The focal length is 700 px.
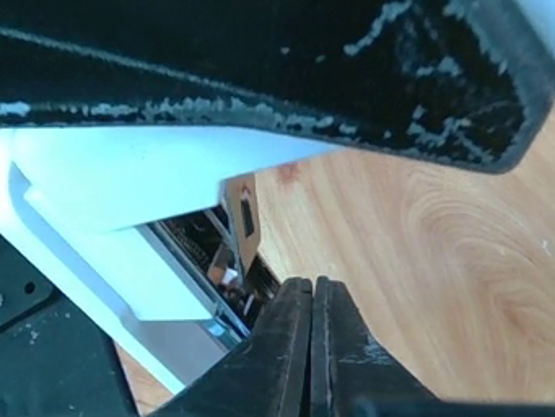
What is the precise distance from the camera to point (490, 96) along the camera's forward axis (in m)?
0.061

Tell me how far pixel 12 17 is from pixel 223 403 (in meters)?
0.048

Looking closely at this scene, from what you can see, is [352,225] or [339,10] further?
[352,225]

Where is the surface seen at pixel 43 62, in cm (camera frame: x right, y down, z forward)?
(-2.2, -1.4, 6.8)

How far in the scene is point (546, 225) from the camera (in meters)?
0.295

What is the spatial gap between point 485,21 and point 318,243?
27.4 centimetres

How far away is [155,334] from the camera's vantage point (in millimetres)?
136

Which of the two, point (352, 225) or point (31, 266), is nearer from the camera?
point (352, 225)

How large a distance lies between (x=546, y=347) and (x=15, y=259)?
0.867ft

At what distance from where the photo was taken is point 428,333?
298mm

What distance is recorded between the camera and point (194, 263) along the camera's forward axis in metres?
0.123

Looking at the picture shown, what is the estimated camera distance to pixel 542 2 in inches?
2.36

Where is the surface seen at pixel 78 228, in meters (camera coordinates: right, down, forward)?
(-0.032, 0.003, 0.114)

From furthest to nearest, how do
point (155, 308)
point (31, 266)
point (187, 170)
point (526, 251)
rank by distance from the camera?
point (31, 266), point (526, 251), point (155, 308), point (187, 170)

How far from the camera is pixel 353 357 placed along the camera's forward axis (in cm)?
9.8

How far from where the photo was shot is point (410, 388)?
88mm

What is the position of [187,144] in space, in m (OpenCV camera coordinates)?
(-0.012, -0.008, 0.093)

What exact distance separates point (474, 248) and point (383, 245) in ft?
0.133

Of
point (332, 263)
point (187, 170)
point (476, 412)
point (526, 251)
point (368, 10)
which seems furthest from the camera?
point (332, 263)

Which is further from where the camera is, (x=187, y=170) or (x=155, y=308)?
(x=155, y=308)

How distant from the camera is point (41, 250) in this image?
4.56 inches

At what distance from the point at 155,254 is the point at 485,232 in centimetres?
21.7
